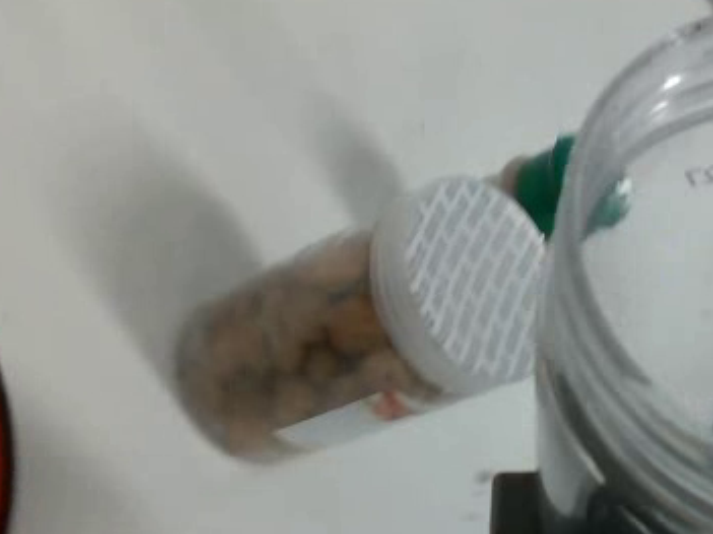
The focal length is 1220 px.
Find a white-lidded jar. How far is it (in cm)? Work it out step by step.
Position in the image: (397, 319)
Edge pixels: (333, 236), (396, 416)
Span in the image = √((396 - 333)² + (416 - 236)²) = 191 px
Actual span ≈ 5.8 cm
Depth = focal length · actual span / span in the image = 1220 · 5.8 / 191 = 37.0 cm
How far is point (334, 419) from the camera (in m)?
0.386
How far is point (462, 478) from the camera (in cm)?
50.3
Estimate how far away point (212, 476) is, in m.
0.417
